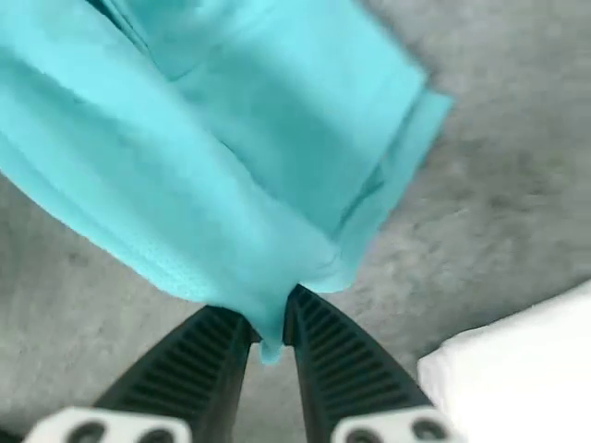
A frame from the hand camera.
- further back: pixel (464, 400) or pixel (289, 139): Pixel (464, 400)
- farther from camera (pixel (236, 42) vs pixel (440, 395)): Pixel (440, 395)
- depth reading for pixel (404, 26): 0.214 m
- pixel (95, 300) distance from lens: 0.249 m
- pixel (555, 226) distance to camera: 0.252 m
- Euclidean pixel (404, 26)–pixel (236, 42): 0.086 m
